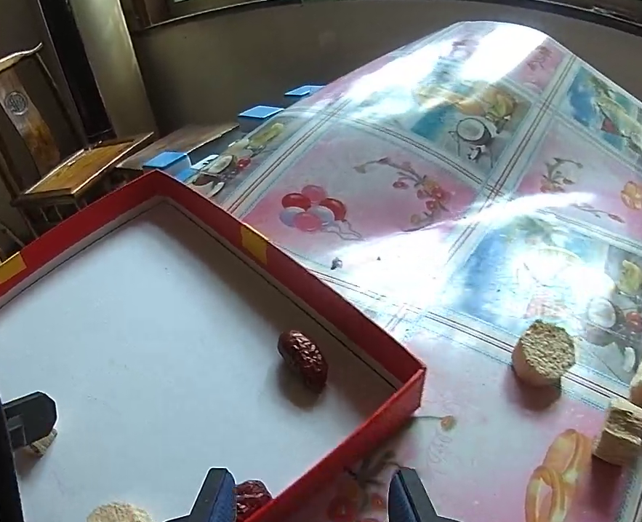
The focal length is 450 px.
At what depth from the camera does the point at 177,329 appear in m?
0.231

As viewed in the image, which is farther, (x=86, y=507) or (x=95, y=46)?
(x=95, y=46)

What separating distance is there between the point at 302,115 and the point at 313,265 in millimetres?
170

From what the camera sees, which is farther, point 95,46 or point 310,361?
point 95,46

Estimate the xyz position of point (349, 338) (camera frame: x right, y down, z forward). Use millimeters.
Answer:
(13, 36, 208)

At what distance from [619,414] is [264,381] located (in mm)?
157

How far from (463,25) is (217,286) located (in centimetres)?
46.7

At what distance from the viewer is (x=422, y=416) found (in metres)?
0.185

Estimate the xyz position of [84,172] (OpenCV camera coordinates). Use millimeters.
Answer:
(-769, -332, 1336)

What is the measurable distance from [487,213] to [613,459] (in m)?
0.200

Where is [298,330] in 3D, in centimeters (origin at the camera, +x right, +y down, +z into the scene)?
(-1.1, 3.5, 22.3)

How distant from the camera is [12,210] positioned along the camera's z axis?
1.501 metres

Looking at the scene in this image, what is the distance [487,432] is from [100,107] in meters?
1.885

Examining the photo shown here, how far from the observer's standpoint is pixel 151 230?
0.310 metres

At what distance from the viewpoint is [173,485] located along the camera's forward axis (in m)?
0.162

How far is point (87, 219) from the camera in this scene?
303 mm

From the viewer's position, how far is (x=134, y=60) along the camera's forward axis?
1.682 metres

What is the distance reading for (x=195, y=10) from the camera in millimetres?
1693

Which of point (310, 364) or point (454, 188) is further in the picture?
point (454, 188)

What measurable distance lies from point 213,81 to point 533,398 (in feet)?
5.849

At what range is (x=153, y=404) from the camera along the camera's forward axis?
0.639 ft

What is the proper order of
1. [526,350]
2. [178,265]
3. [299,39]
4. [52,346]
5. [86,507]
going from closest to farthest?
[86,507], [526,350], [52,346], [178,265], [299,39]

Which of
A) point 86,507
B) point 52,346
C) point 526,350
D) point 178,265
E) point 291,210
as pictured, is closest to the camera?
point 86,507
